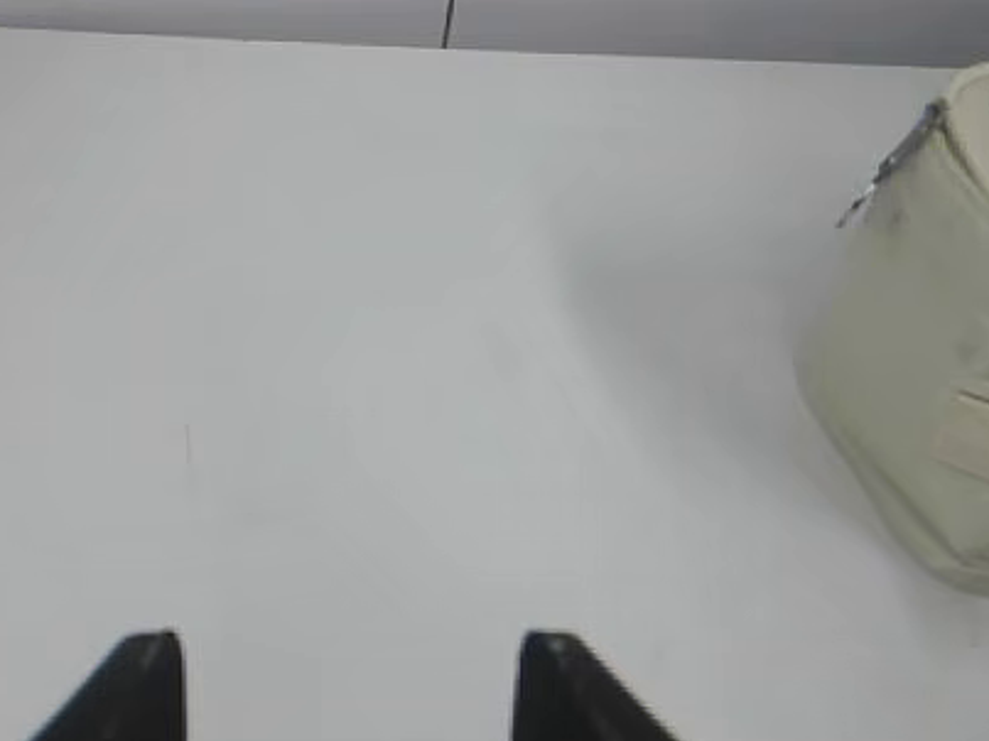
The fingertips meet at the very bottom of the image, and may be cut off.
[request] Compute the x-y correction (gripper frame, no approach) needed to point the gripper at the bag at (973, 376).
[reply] Right by 17.9 cm, down by 4.4 cm.
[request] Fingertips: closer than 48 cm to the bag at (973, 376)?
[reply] Yep.
